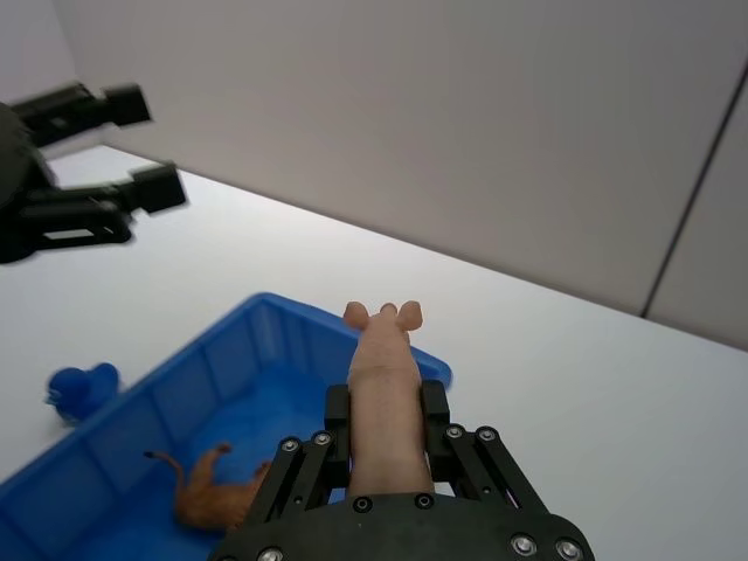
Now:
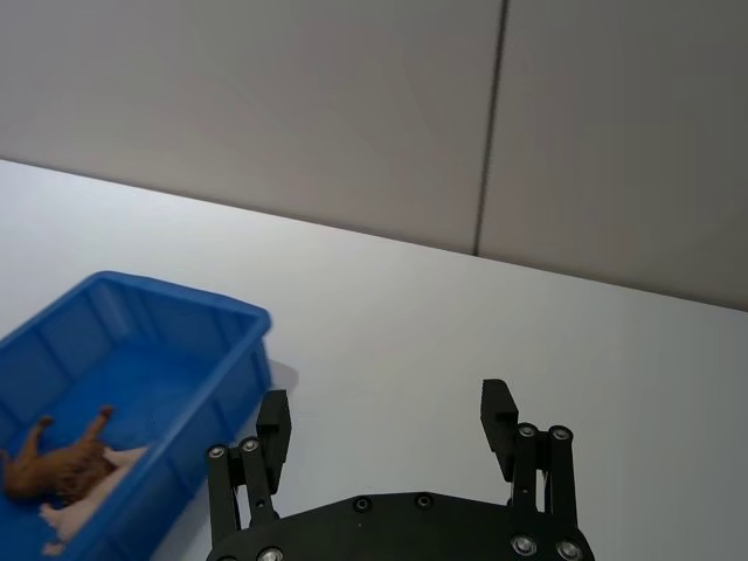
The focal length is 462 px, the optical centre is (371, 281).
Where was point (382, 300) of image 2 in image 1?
[542, 358]
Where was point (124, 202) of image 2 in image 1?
[260, 212]
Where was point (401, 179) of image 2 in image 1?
[570, 225]
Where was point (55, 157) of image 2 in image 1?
[196, 160]
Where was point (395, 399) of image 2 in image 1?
[572, 482]
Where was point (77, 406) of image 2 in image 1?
[226, 430]
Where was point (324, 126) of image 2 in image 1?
[491, 160]
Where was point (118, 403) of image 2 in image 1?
[267, 435]
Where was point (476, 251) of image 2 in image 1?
[645, 314]
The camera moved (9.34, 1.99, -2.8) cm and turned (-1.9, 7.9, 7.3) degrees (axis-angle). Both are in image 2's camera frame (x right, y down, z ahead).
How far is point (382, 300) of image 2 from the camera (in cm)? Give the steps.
In image 1: (542, 358)
Lens distortion: small
Without the rotation = (542, 358) rotated by (1.9, -7.9, -7.3) degrees = (479, 322)
Disparity in x = 479 - 382 = 97 px
Pixels from centre = 479 - 371 = 108 px
Depth = (focal length * move right - pixels from centre * move ahead) / disparity = (462 * 9.34 - 108 * (-2.8)) / 97 = (4315.08 - (-302.4)) / 97 = 4617.48 / 97 = 47.6 cm
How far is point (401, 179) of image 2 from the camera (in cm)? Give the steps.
In image 1: (570, 225)
Lens distortion: small
Without the rotation = (570, 225) rotated by (1.9, -7.9, -7.3) degrees = (490, 192)
Disparity in x = 490 - 401 = 89 px
Pixels from centre = 490 - 371 = 119 px
Depth = (focal length * move right - pixels from centre * move ahead) / disparity = (462 * 9.34 - 119 * (-2.8)) / 89 = (4315.08 - (-333.2)) / 89 = 4648.28 / 89 = 52.2 cm
